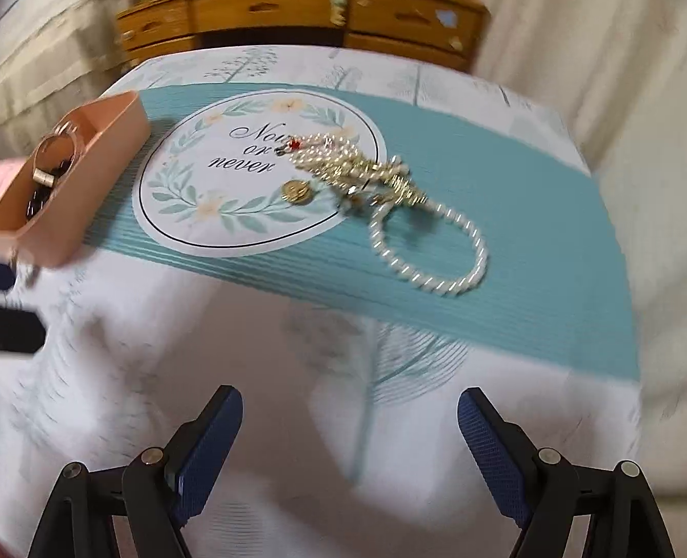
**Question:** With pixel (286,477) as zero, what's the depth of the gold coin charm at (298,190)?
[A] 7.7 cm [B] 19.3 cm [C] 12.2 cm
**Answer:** [A]

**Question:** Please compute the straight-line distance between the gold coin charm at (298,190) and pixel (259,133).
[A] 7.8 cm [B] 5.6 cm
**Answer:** [A]

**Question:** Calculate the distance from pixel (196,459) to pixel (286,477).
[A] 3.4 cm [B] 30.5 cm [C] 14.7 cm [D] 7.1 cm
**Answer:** [D]

